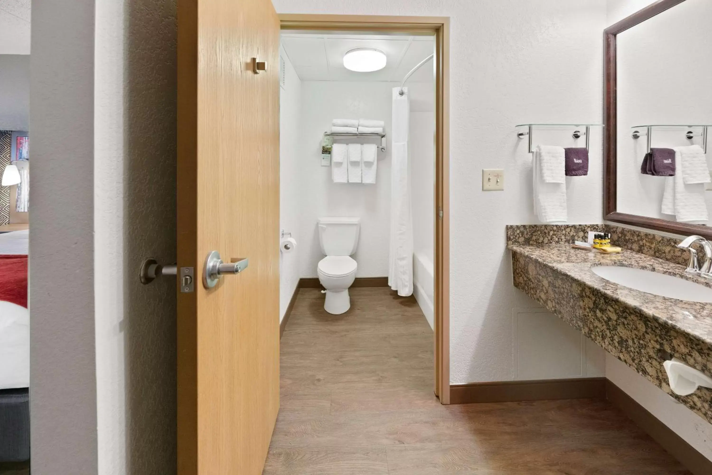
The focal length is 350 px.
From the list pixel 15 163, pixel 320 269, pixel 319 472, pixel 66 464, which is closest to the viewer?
pixel 66 464

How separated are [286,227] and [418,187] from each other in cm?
163

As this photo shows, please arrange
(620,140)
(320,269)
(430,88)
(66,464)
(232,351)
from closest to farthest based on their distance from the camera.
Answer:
(66,464)
(232,351)
(620,140)
(320,269)
(430,88)

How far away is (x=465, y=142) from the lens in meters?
1.72

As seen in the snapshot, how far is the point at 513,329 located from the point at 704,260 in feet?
2.62

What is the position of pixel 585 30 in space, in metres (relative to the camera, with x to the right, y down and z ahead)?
(1.13, -1.02, 1.72)

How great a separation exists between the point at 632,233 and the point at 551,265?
0.55m

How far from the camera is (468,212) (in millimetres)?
1748

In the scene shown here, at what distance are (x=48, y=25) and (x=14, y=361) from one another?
2.61 ft

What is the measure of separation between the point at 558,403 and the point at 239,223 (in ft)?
5.91

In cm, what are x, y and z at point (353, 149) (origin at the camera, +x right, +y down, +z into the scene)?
(-2, -88, 349)

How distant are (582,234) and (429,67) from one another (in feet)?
6.83

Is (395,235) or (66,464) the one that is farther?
(395,235)

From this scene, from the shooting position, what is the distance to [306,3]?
5.41ft

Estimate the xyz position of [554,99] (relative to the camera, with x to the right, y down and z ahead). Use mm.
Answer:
(984, -686, 1736)

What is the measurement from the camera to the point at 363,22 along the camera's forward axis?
1.65m

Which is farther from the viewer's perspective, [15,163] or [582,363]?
[582,363]

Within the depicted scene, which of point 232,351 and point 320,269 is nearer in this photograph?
point 232,351

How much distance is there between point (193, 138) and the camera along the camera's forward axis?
2.25 ft

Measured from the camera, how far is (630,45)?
1.61m

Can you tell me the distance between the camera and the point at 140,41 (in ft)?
2.42

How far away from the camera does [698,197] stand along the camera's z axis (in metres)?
1.35

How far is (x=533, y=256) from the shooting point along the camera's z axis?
155 centimetres
